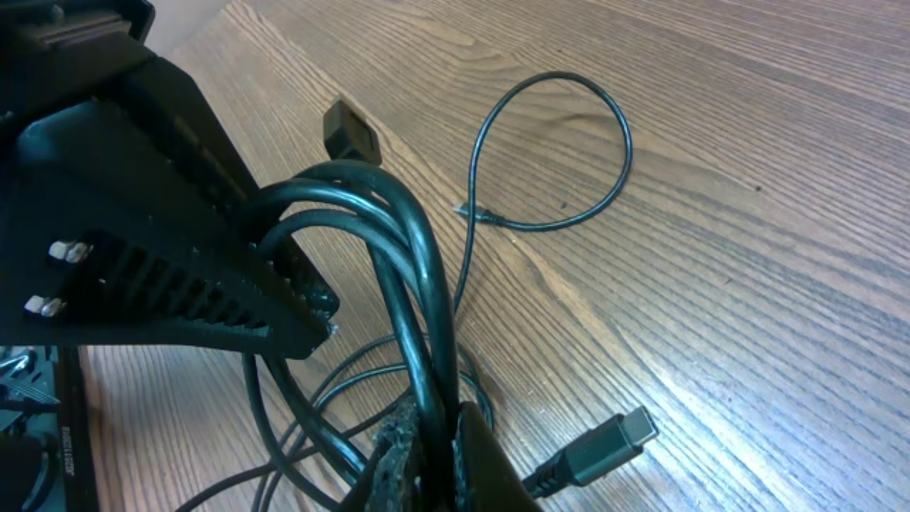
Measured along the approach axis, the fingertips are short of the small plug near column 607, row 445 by 1.6 centimetres.
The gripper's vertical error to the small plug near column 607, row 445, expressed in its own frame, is 2.4 centimetres down.
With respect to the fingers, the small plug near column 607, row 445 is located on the right.
